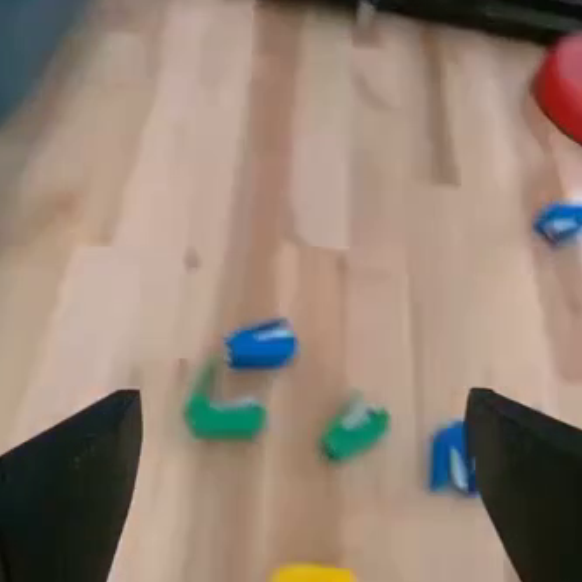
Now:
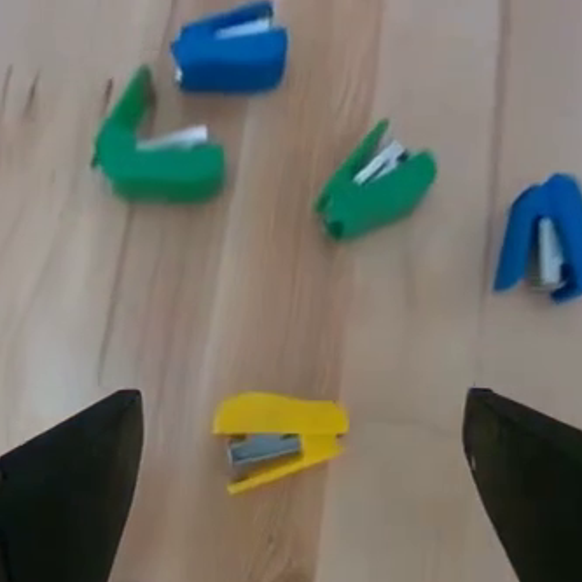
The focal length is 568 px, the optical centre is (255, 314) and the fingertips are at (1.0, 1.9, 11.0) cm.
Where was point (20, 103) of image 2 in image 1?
[125, 375]
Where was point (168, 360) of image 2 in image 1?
[233, 543]
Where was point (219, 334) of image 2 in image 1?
[265, 525]
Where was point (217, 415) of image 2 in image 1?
[272, 579]
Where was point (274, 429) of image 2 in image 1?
out of view
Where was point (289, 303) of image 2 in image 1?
[306, 503]
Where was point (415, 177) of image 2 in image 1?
[377, 423]
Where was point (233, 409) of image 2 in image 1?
[284, 574]
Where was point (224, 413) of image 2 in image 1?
[279, 577]
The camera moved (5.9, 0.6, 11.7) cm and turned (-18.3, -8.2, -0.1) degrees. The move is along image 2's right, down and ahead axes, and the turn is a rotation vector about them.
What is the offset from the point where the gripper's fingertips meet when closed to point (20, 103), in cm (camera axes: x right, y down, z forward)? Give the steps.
In image 1: (125, 375)
Lens distortion: small
Corrected for the turn = (125, 375) rotated by (18.3, 8.2, 0.1) degrees = (208, 192)
Shift in x = 208 − 20 = 188 px
Pixels from centre = 208 − 255 = -47 px
Depth = (focal length × move right − pixels from centre × move ahead) / shift = (568 × 5.9 − (-47) × 11.7) / 188 = (3351.2 − (-549.9)) / 188 = 3901.1 / 188 = 20.8 cm
Right of the camera ≈ -8.7 cm
Down from the camera ≈ -7.8 cm
Offset = (right, down, depth) − fingertips = (-8.7, -7.8, 20.8) − (1.0, 1.9, 11.0) = (-9.7, -9.7, 9.8) cm
Between the fingers? no
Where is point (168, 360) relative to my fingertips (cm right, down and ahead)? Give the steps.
In image 1: (233, 543)
Lens distortion: small
Corrected for the turn = (233, 543) rotated by (18.3, 8.2, 0.1) degrees = (314, 351)
Shift in x = 314 − 168 = 146 px
Pixels from centre = 314 − 255 = 59 px
Depth = (focal length × move right − pixels from centre × move ahead) / shift = (568 × 5.9 − 59 × 11.7) / 146 = (3351.2 − 690.3) / 146 = 2660.9 / 146 = 18.2 cm
Right of the camera = (x − centre x) × depth / focal length = (168 − 255) × 18.2 / 568 = -2.8 cm
Down from the camera = (y − centre y) × depth / focal length = (360 − 314) × 18.2 / 568 = 1.5 cm
Offset = (right, down, depth) − fingertips = (-2.8, 1.5, 18.2) − (1.0, 1.9, 11.0) = (-3.8, -0.4, 7.2) cm
Between the fingers? no
